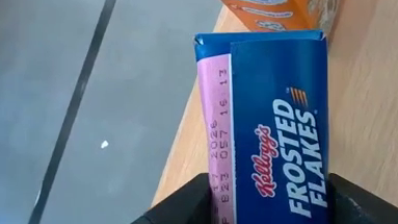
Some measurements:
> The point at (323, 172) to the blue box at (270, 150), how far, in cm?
About 1.6 centimetres, straight-line.
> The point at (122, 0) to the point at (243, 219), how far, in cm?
About 185.4 centimetres, straight-line.
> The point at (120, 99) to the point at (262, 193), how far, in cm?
About 164.5 centimetres, straight-line.
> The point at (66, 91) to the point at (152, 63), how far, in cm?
About 56.8 centimetres, straight-line.
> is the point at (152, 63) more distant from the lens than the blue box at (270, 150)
yes
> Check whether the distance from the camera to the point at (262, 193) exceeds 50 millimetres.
yes
